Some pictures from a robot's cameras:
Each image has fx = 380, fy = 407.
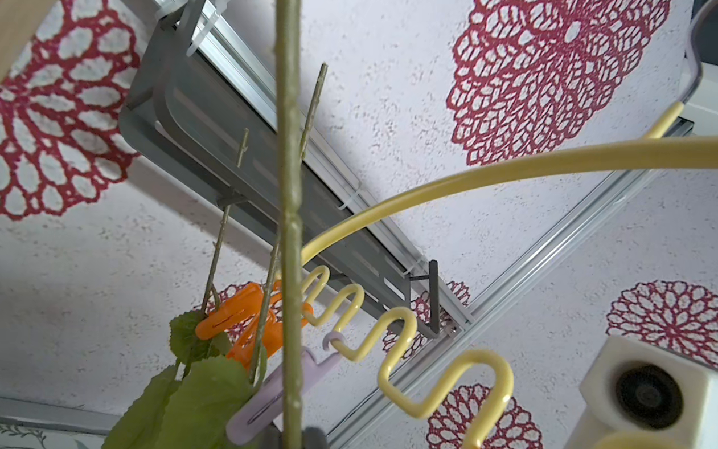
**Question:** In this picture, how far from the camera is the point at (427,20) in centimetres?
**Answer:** 41.1

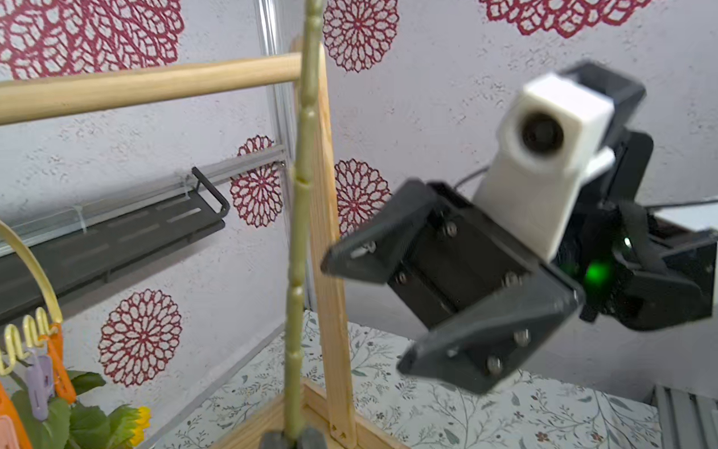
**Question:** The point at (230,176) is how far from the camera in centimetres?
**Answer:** 81.3

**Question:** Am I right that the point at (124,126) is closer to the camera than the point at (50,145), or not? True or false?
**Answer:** False.

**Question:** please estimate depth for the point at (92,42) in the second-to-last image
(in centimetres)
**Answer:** 26.4

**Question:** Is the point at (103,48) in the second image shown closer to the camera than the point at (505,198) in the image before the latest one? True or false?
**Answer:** True.

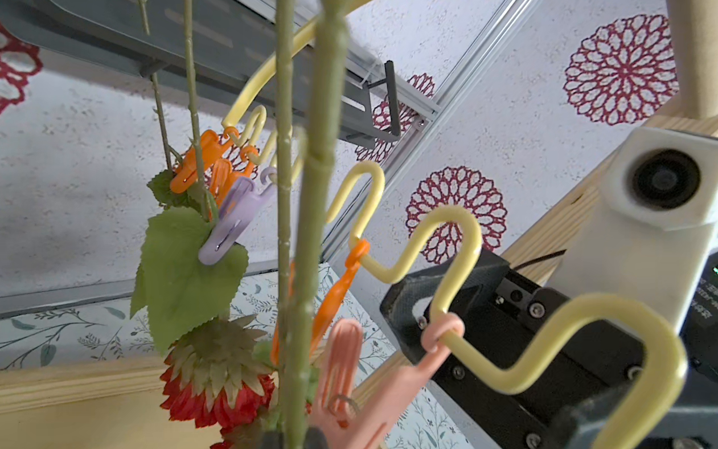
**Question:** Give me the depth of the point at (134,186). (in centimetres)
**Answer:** 45.3

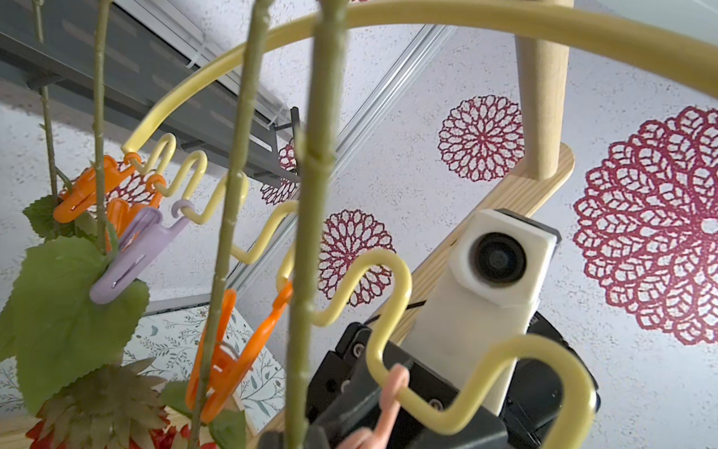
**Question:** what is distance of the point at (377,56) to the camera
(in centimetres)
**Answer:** 77.7

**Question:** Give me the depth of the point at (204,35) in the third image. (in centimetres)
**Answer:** 31.4

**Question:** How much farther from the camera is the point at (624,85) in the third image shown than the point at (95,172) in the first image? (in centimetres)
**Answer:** 42.7

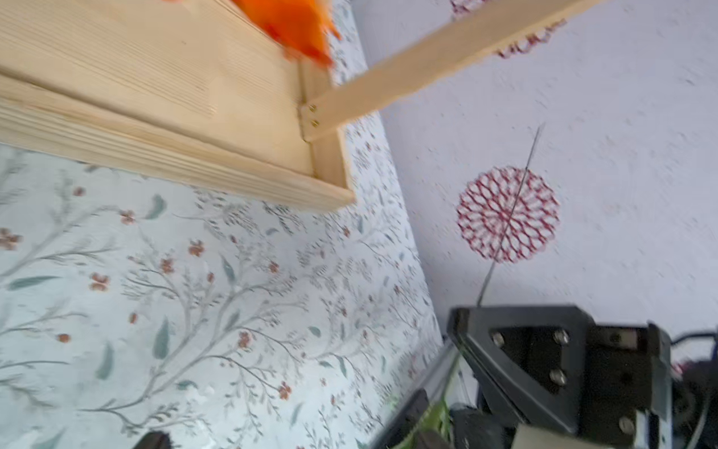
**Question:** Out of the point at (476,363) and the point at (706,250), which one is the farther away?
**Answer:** point at (706,250)

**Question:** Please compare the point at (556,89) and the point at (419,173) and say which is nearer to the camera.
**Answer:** point at (556,89)

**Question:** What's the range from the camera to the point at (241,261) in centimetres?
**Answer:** 36.5

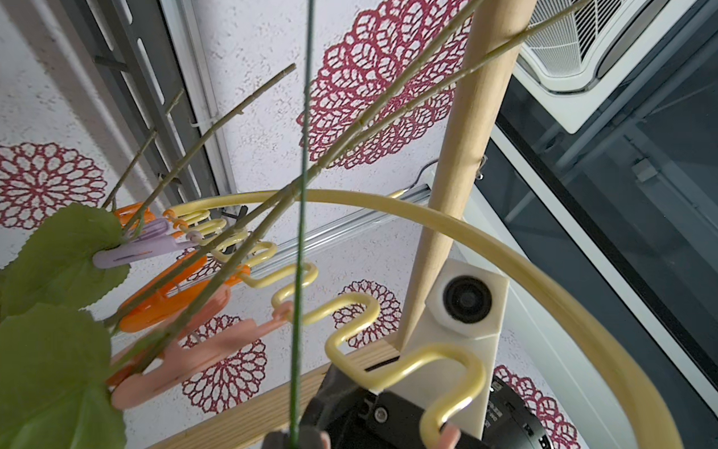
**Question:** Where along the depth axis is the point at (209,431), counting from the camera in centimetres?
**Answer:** 45.9

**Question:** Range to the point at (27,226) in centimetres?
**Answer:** 49.2

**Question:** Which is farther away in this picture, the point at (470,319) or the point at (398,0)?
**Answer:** point at (398,0)

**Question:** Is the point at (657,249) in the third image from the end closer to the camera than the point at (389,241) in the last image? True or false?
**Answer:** True.

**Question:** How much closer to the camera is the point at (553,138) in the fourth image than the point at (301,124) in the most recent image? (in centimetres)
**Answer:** 26.7

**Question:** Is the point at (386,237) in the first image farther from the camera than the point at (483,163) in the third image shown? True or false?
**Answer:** False.

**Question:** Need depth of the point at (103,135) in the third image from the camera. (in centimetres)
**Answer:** 37.7

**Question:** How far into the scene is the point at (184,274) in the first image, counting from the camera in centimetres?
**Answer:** 42.5

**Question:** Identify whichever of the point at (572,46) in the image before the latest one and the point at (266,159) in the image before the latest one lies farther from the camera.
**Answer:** point at (572,46) in the image before the latest one

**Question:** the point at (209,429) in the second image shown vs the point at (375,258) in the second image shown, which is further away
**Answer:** point at (209,429) in the second image shown

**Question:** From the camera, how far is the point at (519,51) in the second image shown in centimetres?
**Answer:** 68.4

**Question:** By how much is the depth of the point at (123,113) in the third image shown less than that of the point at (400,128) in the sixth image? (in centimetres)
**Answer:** 41.5

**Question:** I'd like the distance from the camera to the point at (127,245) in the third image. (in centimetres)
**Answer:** 50.5

